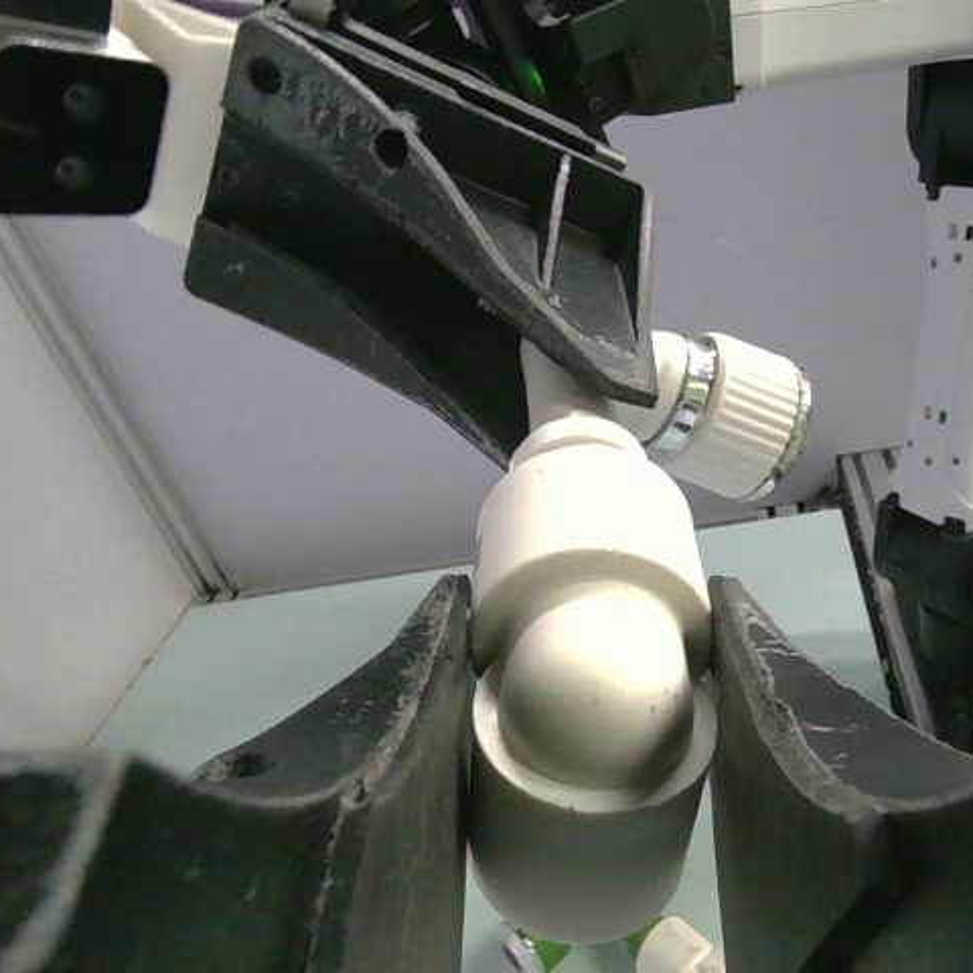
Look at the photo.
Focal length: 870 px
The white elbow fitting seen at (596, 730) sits 4.0 cm from the gripper's fingertips.
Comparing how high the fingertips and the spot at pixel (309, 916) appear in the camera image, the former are higher.
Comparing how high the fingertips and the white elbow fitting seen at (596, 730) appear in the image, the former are higher.
